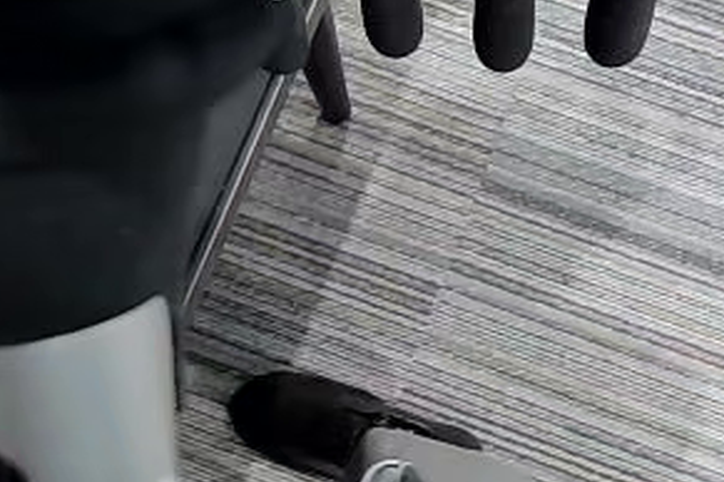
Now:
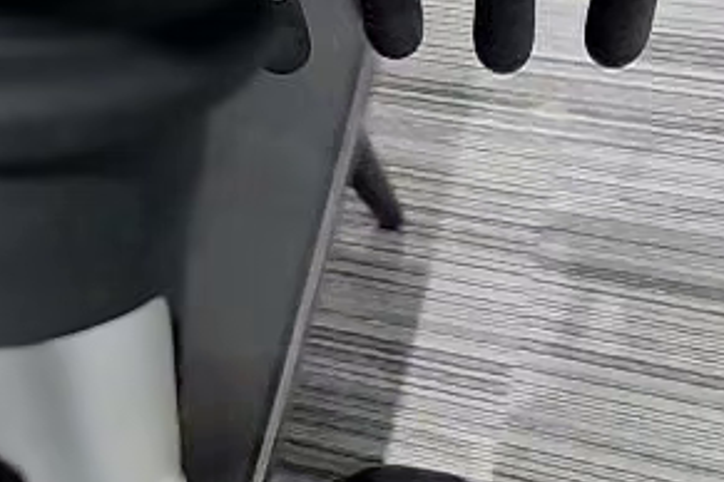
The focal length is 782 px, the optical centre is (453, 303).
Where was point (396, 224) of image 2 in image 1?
[341, 119]
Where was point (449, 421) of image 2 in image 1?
[366, 332]
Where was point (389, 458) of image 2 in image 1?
[298, 361]
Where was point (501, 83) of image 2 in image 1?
out of view
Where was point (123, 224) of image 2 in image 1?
on the gripper
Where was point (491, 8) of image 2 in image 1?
on the gripper
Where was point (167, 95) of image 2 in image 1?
on the gripper
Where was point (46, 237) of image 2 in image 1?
on the gripper
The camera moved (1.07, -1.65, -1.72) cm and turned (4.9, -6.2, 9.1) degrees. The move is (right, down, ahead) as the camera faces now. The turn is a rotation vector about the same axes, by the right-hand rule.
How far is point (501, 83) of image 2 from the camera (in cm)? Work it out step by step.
Same point in image 1: out of view, so can't triangulate
Estimated depth ≈ 68.0 cm
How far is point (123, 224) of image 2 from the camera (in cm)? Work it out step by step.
Same point in image 1: it moves with the camera, so can't triangulate
Estimated depth ≈ 6.7 cm
